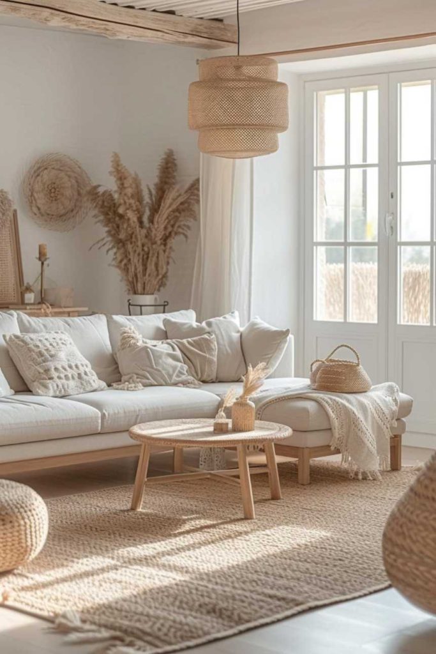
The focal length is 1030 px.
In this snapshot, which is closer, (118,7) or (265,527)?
(265,527)

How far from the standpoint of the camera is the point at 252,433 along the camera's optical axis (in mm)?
4820

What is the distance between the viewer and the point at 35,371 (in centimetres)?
554

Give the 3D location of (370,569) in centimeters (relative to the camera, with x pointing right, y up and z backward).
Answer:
(58, -91, -388)

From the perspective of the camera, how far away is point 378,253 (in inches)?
279

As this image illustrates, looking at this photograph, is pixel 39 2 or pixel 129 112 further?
pixel 129 112

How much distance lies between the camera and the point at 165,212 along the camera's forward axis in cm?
747

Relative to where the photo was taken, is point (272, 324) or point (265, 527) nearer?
point (265, 527)

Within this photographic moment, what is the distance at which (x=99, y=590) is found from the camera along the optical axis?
11.9ft

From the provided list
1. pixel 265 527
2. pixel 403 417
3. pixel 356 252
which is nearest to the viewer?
pixel 265 527

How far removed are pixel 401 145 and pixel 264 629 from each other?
176 inches

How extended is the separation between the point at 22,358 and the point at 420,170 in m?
3.02

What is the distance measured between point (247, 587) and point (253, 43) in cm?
453

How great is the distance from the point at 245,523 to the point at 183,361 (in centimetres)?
173

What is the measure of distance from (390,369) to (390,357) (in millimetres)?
79

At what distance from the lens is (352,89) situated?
23.6 ft

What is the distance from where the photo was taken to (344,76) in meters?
7.20

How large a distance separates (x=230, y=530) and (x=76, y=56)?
4.51 metres

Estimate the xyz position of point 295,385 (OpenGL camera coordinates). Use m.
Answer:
(0.46, -0.35, -6.15)

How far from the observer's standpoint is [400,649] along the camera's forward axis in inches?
120

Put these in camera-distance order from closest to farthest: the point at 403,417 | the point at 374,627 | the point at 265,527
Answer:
the point at 374,627 < the point at 265,527 < the point at 403,417

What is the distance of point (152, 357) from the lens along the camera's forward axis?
6.02 m

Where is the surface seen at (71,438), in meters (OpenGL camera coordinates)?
(-0.74, -0.56, -5.15)
